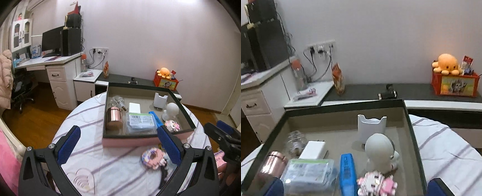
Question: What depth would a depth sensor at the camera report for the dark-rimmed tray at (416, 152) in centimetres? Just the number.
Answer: 23.4

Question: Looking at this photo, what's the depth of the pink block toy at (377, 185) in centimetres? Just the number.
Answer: 21.4

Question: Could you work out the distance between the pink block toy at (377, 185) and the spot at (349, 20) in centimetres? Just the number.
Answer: 123.6

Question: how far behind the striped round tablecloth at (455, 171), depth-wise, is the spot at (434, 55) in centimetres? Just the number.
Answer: 97.2

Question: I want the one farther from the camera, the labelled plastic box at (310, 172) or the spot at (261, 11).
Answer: spot at (261, 11)

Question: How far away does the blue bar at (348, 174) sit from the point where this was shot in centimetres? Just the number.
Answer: 24.9

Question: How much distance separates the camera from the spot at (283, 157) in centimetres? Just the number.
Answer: 27.9

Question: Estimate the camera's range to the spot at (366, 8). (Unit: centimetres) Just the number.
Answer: 115.3

